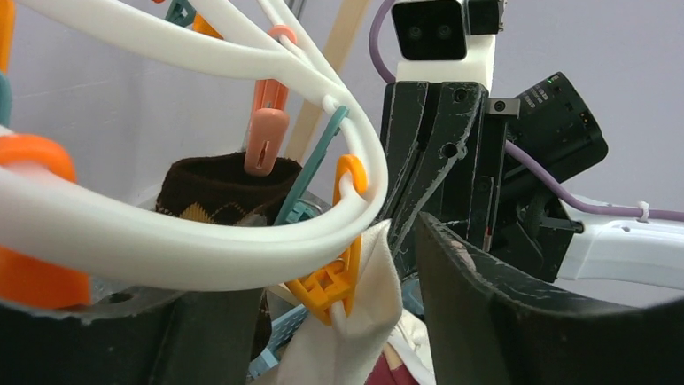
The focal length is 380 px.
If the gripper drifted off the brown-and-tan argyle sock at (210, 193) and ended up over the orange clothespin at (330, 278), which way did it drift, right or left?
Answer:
Right.
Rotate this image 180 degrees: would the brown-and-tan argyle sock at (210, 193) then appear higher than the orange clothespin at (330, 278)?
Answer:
No.
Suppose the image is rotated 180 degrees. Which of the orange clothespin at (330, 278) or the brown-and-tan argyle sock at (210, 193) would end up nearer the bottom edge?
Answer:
The brown-and-tan argyle sock.
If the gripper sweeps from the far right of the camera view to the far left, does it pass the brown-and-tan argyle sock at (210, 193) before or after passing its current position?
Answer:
After.
